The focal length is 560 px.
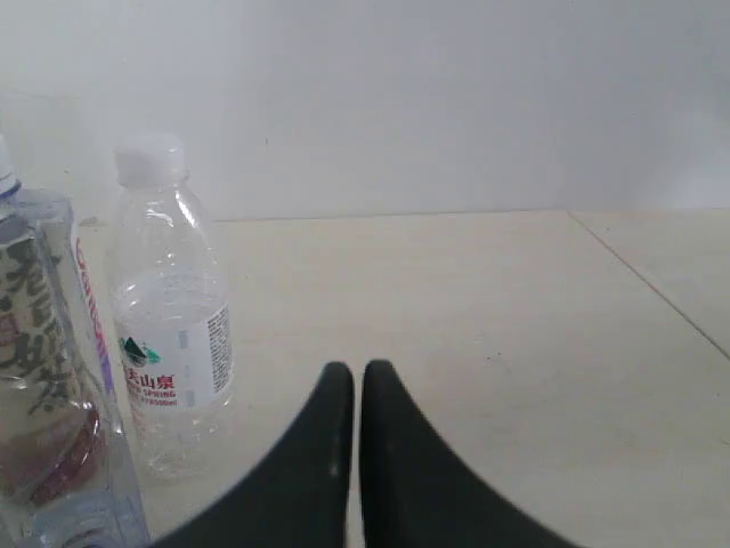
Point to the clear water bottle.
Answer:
(169, 344)

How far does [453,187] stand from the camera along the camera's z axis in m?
0.71

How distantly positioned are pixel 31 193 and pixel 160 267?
0.279 ft

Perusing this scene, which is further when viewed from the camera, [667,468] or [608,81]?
[608,81]

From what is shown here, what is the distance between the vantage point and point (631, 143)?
699 mm

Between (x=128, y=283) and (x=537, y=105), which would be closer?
(x=128, y=283)

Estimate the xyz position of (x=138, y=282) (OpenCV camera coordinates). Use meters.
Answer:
(-0.113, 0.016, 0.285)

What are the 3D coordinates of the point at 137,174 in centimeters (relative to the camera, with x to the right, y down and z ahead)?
(-10.6, -3.6, 26.5)

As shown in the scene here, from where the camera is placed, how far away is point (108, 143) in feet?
2.10

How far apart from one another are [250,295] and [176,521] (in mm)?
245

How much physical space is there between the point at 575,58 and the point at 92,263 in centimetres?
57.4

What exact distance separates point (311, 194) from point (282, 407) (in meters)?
0.35

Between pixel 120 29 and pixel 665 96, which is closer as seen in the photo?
pixel 120 29

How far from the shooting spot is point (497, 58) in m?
0.63

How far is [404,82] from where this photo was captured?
63.6 cm

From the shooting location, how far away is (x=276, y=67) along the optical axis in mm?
617

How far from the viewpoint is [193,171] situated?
668 millimetres

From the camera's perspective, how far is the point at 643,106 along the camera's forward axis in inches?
26.59
